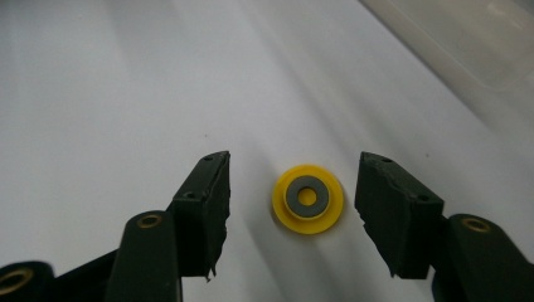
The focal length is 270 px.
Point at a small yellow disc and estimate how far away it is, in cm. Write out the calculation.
Pixel: (309, 225)
Opposite edges: (272, 199), (343, 199)
Span in the image = 343 − 272 = 71 px
True span ≈ 3.0 cm
Distance = focal length × true span ÷ span in the image = 270 × 3.0 ÷ 71 = 11.4 cm
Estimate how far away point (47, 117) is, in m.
0.157
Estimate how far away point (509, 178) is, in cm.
11.5
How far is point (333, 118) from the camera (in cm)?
13.5
